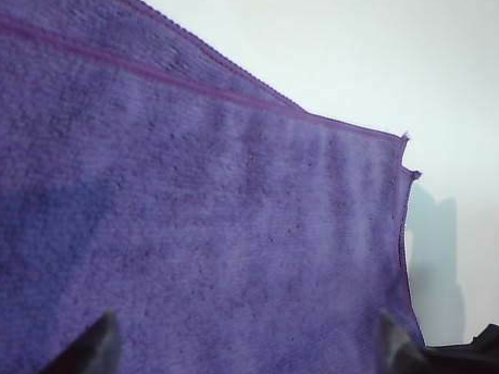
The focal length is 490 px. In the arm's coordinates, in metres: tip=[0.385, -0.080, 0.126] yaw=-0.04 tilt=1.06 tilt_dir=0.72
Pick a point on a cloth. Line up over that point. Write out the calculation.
Cloth: at (231, 220)
Spot straight below the gripper: (22, 278)
Offset right in the image ≈ 0.084 m
Offset up in the image ≈ 0.016 m
Image right, in the arm's axes = (cos(yaw), sin(yaw)) = (cos(-0.04), sin(-0.04)) = (0.999, -0.040)
Image up, in the arm's axes = (-sin(yaw), cos(yaw)) = (0.040, 0.999)
Move = offset right × image right + offset up × image up = 0.084 × (0.999, -0.040) + 0.016 × (0.040, 0.999) = (0.085, 0.013) m
New position = tip + move = (0.385, -0.080) + (0.085, 0.013) = (0.470, -0.067) m
Length of the move = √(0.085² + 0.013²) = 0.086 m
Lined up before moving (within 0.02 m)? 0.086 ≥ 0.02, so no
